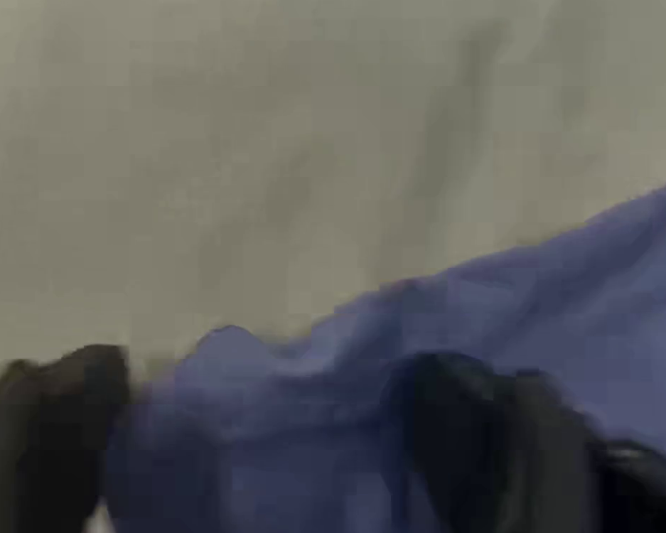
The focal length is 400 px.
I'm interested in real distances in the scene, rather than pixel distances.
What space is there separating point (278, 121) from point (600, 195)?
0.118 metres

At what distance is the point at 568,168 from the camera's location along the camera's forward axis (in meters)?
0.124

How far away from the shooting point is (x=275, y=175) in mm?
124

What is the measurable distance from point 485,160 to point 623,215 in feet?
0.185

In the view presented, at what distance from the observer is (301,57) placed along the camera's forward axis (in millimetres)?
152

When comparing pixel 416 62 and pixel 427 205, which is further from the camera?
pixel 416 62

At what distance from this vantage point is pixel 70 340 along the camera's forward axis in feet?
0.361

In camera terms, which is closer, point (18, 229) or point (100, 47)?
point (18, 229)

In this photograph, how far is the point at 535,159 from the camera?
0.125 metres

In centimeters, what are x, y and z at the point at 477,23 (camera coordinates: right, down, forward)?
(7.1, -10.7, 15.7)

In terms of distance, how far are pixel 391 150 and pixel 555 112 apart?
7.1 cm

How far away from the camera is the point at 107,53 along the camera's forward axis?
0.164m

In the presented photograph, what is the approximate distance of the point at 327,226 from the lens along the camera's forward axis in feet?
0.385

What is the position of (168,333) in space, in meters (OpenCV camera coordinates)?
(-0.047, 0.021, 0.111)

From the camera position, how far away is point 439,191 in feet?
0.394

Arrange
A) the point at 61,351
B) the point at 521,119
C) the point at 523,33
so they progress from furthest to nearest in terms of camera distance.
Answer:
the point at 523,33 → the point at 521,119 → the point at 61,351

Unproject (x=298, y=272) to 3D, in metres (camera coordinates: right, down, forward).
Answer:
(-0.009, 0.002, 0.114)

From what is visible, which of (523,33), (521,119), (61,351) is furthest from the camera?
(523,33)

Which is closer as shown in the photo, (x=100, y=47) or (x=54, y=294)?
(x=54, y=294)

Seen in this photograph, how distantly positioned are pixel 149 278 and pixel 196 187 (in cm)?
3.3

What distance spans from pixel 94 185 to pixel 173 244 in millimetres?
48

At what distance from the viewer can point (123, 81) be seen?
6.07 inches

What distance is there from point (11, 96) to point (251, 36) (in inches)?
5.54
